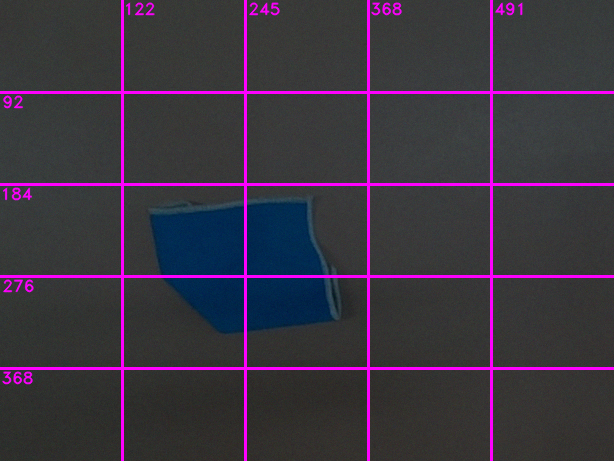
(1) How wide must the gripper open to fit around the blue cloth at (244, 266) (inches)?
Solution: 6.6 inches
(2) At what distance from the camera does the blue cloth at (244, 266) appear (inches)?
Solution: 24.3 inches
